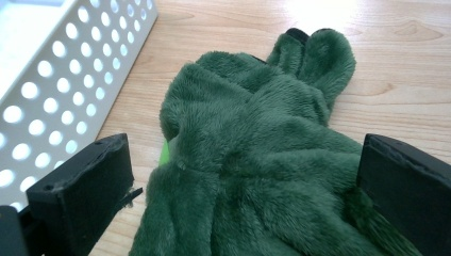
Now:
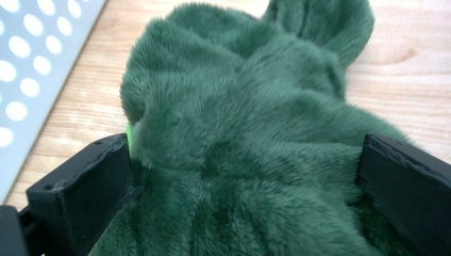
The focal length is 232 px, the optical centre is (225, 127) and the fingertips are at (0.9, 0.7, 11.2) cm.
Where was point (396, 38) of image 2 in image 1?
[377, 75]
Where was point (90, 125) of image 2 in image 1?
[131, 139]
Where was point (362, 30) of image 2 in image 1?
[345, 71]
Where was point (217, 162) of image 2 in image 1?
[230, 166]
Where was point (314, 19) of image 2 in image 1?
[309, 61]
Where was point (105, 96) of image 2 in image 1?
[143, 117]
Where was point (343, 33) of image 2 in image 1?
[330, 73]
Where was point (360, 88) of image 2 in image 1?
[347, 114]
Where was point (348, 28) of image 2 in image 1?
[334, 69]
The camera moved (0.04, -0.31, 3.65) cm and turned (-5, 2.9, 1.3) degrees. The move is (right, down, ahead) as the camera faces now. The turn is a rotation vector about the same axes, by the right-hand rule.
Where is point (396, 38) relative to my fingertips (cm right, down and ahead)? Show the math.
Same point in image 1: (377, 75)
Lens distortion: small
Corrected for the turn = (377, 75) rotated by (5, -2.9, -1.3) degrees = (363, 52)
Parallax in x = 363 − 396 = -33 px
Pixels from centre = 363 − 225 = 138 px
Depth = (focal length × move right − pixels from centre × move ahead) / parallax = (232 × 0.04 − 138 × 3.65) / (-33) = (9.28 − 503.7) / (-33) = -494.42 / (-33) = 15.0 cm
Right of the camera ≈ 11.2 cm
Down from the camera ≈ -5.8 cm
From the fingertips = (right, down, depth) − fingertips = (11.2, -5.8, 15.0) − (0.9, 0.7, 11.2) = (10.3, -6.5, 3.8) cm
Would the fingertips close on that exact spot? no
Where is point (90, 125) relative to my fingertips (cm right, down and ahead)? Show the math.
Same point in image 1: (131, 139)
Lens distortion: small
Corrected for the turn = (131, 139) rotated by (5, -2.9, -1.3) degrees = (117, 121)
Parallax in x = 117 − 90 = 27 px
Pixels from centre = 117 − 225 = -108 px
Depth = (focal length × move right − pixels from centre × move ahead) / parallax = (232 × 0.04 − (-108) × 3.65) / 27 = (9.28 − (-394.2)) / 27 = 403.48 / 27 = 14.9 cm
Right of the camera = (x − centre x) × depth / focal length = (90 − 225) × 14.9 / 232 = -8.7 cm
Down from the camera = (y − centre y) × depth / focal length = (125 − 127) × 14.9 / 232 = -0.1 cm
From the fingertips = (right, down, depth) − fingertips = (-8.7, -0.1, 14.9) − (0.9, 0.7, 11.2) = (-9.6, -0.8, 3.7) cm
Would the fingertips close on that exact spot? no
